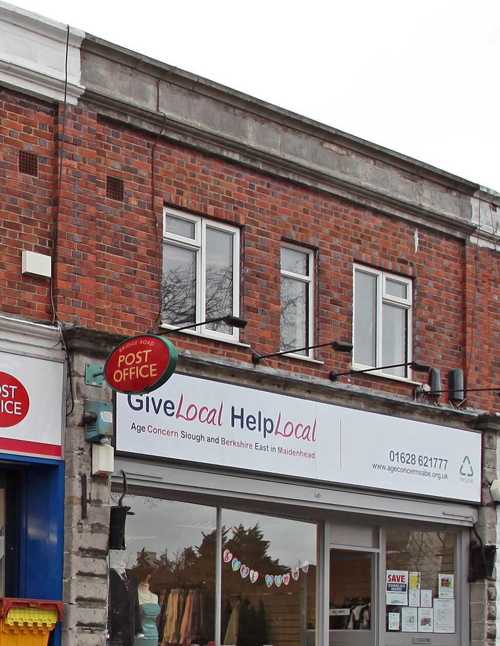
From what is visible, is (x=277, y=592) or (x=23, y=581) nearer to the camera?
(x=23, y=581)

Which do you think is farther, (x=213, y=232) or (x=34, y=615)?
(x=213, y=232)

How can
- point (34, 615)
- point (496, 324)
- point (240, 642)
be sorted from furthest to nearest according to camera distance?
1. point (496, 324)
2. point (240, 642)
3. point (34, 615)

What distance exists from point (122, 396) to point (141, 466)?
0.80m

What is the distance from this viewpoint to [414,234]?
16833mm

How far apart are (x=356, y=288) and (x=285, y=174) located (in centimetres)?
185

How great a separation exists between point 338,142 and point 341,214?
0.92 m

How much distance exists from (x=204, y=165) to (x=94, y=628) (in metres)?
5.49

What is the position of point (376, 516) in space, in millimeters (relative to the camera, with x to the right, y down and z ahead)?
(1621, 2472, 15533)

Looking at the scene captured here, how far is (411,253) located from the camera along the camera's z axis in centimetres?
1676

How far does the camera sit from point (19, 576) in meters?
12.2

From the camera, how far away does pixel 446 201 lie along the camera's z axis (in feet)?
56.8

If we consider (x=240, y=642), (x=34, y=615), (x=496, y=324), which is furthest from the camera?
(x=496, y=324)

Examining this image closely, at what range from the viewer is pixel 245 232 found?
1471 centimetres

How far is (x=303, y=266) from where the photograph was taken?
1549 cm

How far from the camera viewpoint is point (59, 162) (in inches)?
507

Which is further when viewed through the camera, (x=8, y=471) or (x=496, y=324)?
(x=496, y=324)

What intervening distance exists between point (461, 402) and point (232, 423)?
4329 millimetres

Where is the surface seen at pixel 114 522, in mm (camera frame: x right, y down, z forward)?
(-1385, 2042, 12467)

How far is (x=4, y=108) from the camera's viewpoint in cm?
1263

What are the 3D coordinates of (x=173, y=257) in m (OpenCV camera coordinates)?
(-0.87, -0.75, 14.00)

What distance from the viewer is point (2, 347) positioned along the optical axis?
11982 mm

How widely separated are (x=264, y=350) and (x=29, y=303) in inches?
129
